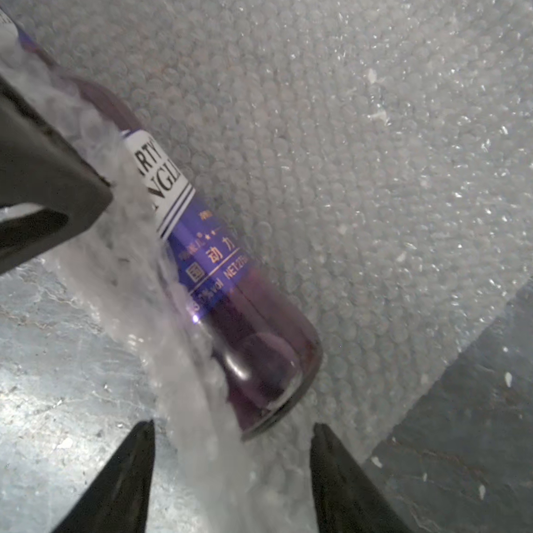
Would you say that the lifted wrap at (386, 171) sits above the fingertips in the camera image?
yes
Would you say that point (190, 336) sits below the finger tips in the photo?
no
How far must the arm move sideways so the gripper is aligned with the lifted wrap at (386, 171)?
right by 3 in
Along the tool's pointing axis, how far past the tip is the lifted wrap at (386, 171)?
around 5 in
